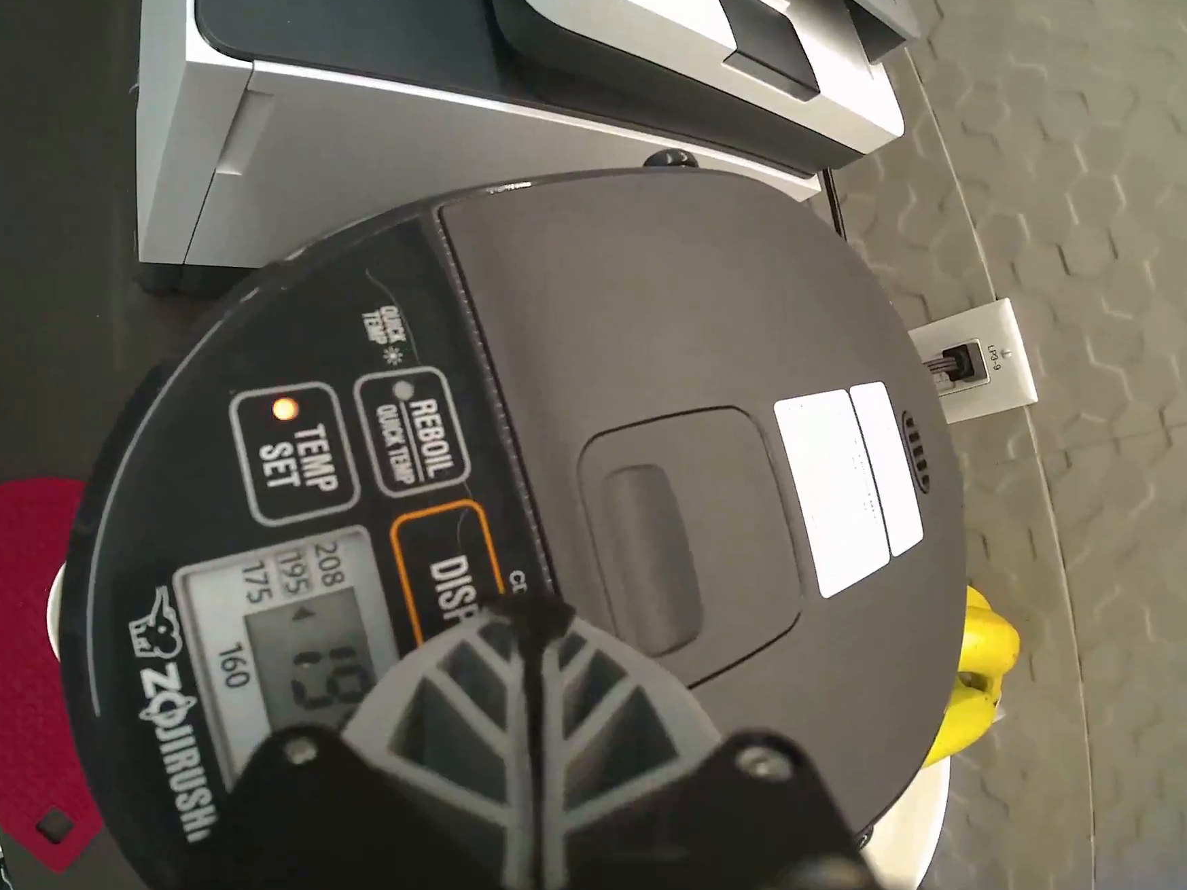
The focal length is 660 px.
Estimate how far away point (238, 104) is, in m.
0.249
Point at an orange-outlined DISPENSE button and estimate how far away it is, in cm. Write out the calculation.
Location: (443, 549)
Endpoints: (400, 582), (496, 556)
Size in the image = sqrt((496 - 400)**2 + (582 - 556)**2) = 99 px
Physical size ~ 1.8 cm
Depth = focal length * physical size / size in the image = 660 * 1.8 / 99 = 12.0 cm
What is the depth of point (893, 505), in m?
0.195
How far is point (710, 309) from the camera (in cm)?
16.9
